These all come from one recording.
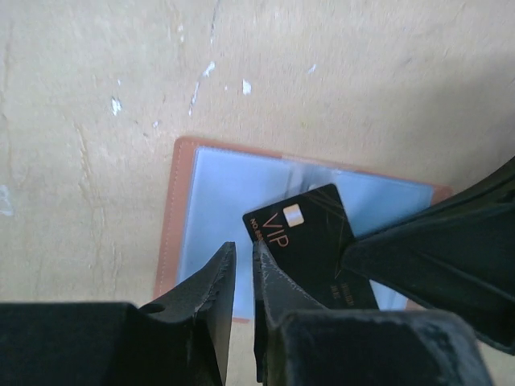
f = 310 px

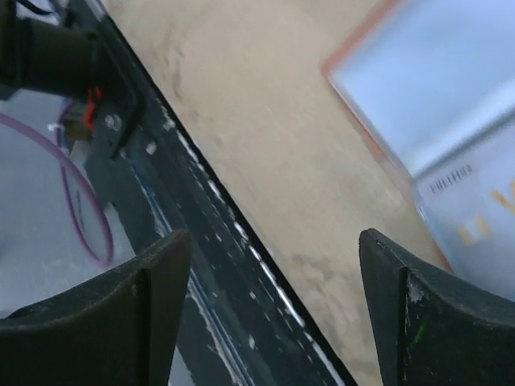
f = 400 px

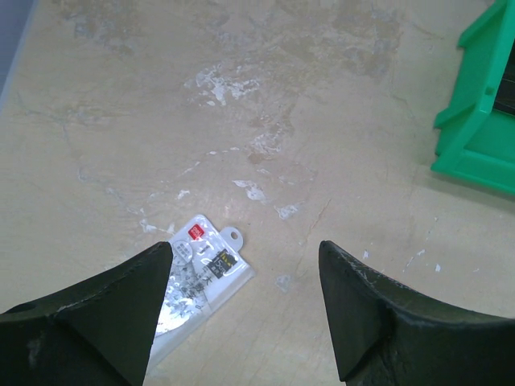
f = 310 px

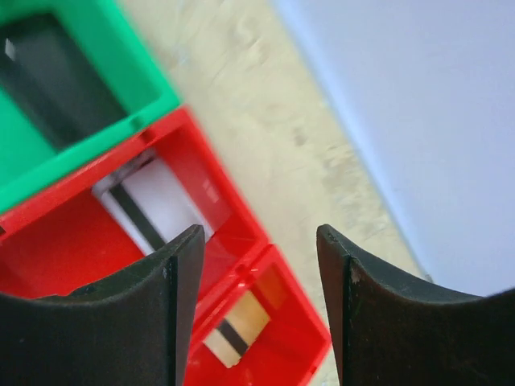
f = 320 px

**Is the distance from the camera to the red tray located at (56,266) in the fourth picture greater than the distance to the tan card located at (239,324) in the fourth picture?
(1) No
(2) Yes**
1

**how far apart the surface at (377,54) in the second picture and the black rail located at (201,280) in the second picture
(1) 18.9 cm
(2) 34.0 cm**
1

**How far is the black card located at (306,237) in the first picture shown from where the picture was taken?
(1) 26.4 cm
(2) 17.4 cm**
2

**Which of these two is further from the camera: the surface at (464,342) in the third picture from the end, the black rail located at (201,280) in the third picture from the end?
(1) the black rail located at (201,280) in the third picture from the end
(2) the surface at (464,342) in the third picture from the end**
1

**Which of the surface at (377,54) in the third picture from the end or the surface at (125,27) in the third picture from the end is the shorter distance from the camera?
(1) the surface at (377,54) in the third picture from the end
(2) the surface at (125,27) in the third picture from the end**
1

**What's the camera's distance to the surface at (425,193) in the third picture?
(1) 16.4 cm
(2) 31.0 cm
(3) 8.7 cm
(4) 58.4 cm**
2

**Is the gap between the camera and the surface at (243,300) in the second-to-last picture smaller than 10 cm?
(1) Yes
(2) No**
2

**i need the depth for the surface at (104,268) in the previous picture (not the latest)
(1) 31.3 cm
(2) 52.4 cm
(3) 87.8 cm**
1

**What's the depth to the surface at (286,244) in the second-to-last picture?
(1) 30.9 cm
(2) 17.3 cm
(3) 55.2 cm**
1

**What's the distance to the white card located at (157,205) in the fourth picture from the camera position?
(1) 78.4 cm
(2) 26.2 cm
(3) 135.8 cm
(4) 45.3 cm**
2

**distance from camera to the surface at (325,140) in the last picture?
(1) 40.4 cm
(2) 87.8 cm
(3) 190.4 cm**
1

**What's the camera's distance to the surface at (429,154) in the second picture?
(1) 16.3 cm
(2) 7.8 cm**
1

